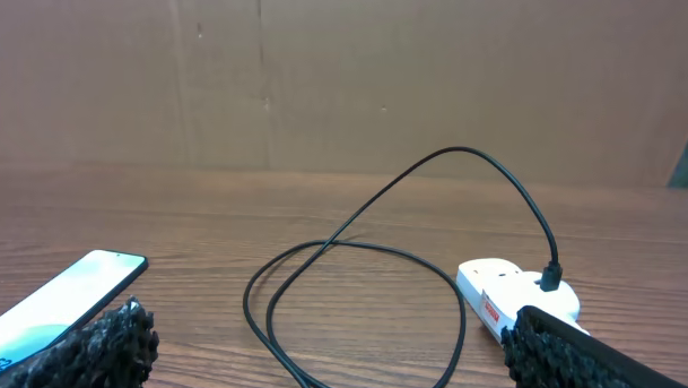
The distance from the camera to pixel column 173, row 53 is 579 mm.
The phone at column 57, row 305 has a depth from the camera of 335 mm.
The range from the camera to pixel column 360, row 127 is 605 mm.
